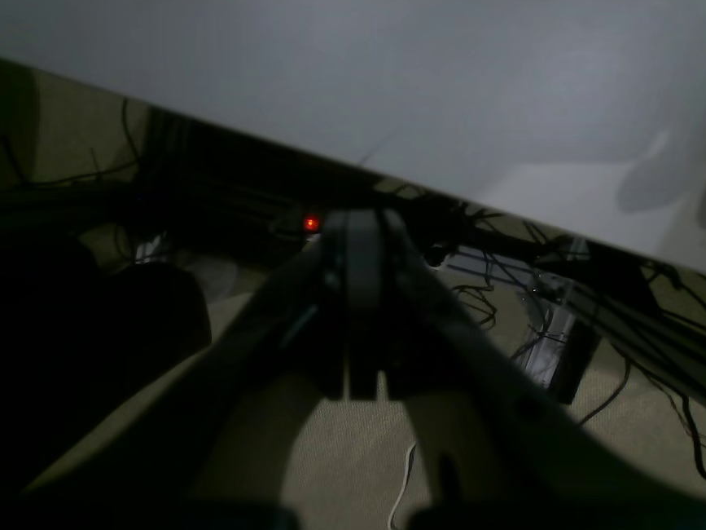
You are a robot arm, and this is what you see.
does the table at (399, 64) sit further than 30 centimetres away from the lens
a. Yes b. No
b.

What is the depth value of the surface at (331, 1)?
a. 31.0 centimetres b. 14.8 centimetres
b.

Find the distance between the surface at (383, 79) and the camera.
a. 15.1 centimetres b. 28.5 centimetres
a.

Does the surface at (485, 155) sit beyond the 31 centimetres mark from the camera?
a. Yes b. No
b.

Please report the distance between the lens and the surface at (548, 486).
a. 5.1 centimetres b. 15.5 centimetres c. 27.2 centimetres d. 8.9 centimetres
a.

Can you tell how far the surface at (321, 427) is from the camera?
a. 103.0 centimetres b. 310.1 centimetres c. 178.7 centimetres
a.

